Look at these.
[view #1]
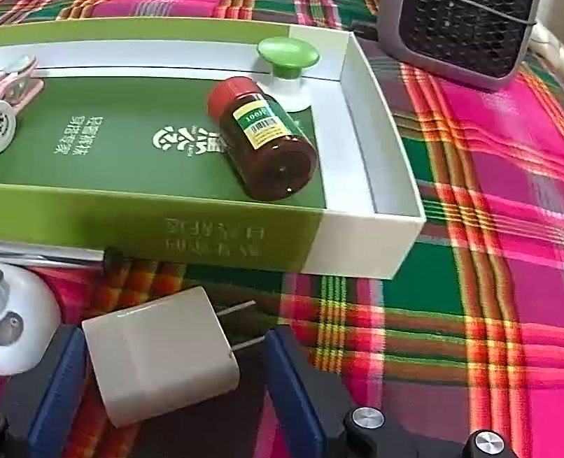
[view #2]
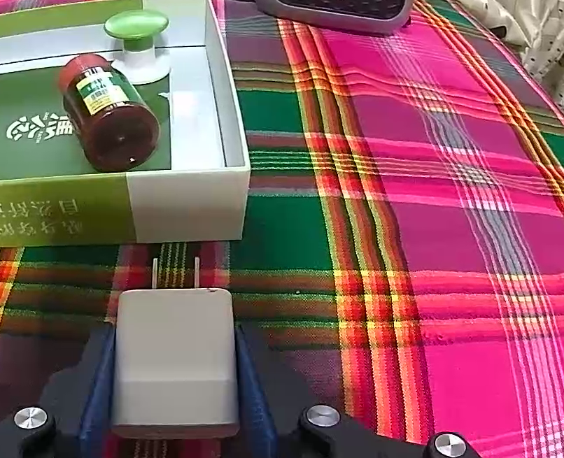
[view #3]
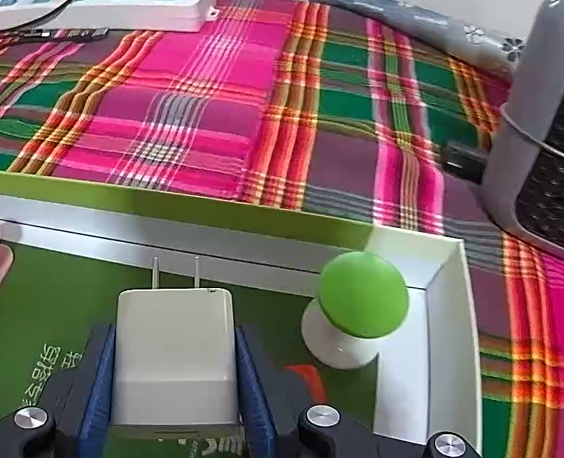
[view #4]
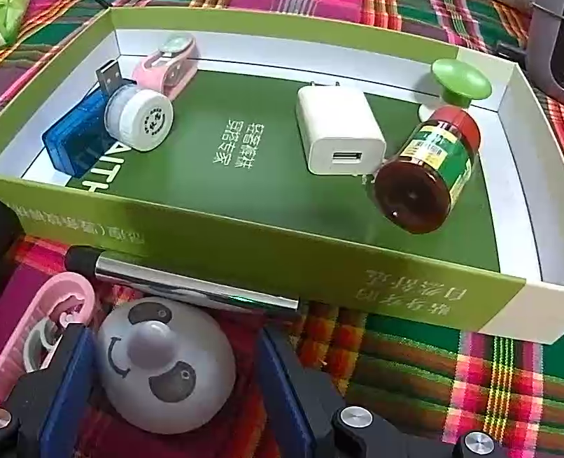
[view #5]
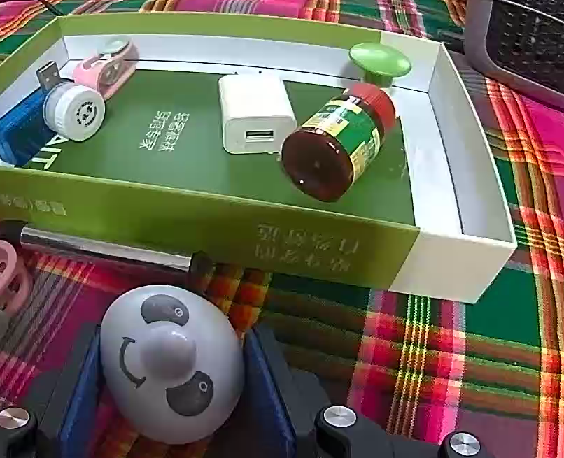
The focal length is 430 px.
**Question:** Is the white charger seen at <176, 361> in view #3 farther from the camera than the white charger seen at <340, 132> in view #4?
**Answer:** no

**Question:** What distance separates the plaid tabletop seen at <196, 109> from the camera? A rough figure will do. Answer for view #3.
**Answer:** 9 inches

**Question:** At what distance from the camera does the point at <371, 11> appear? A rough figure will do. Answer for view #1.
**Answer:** 15 inches

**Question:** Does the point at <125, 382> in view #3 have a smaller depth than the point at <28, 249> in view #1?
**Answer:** yes

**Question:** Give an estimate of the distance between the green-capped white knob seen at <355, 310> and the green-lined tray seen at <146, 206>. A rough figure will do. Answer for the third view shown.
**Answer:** 3 inches

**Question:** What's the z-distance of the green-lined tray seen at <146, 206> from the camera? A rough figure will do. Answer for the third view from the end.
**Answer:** 6 inches

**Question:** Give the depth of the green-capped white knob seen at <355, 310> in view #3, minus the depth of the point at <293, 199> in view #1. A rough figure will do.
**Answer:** -2 inches

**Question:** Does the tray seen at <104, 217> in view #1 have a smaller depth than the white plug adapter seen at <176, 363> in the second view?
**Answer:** no

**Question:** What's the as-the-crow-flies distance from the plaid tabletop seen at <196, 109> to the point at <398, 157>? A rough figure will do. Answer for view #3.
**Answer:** 5 inches

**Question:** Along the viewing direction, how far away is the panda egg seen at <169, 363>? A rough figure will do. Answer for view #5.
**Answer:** 4 inches

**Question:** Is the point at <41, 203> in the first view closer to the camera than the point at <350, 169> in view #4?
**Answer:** yes

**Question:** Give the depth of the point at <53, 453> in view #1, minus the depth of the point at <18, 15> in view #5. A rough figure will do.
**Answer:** -10 inches

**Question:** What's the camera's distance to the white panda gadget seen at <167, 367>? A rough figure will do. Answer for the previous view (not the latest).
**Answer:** 4 inches

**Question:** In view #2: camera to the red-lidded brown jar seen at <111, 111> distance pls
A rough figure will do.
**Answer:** 6 inches

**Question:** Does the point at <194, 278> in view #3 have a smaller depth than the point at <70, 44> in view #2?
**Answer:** yes

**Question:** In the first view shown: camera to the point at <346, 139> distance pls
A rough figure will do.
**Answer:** 9 inches

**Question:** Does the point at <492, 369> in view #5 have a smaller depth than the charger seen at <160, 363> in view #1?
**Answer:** no

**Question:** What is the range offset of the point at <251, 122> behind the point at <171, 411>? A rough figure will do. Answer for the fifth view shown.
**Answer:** 3 inches

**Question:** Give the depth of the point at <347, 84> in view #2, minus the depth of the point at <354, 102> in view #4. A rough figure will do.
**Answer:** 2 inches

